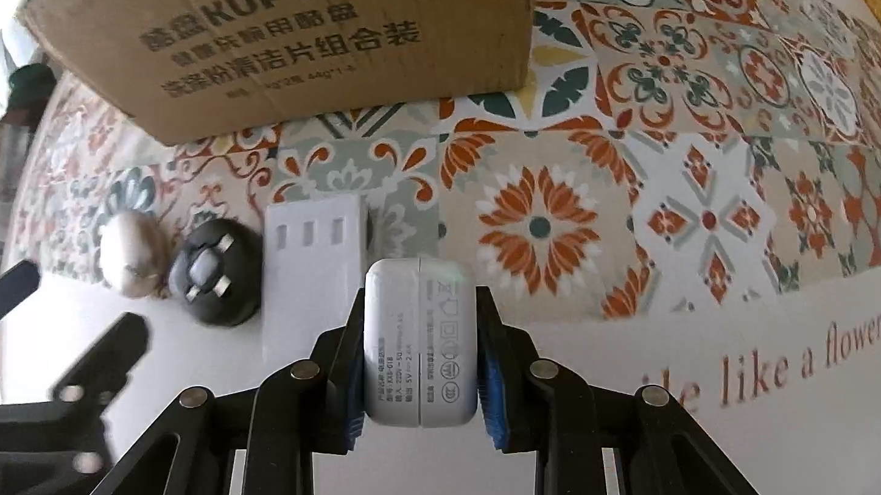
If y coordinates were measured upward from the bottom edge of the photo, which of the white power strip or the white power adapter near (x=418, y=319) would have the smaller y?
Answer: the white power adapter
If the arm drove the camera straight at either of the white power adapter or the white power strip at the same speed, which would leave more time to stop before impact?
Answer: the white power strip
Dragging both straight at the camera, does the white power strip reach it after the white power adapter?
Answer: yes
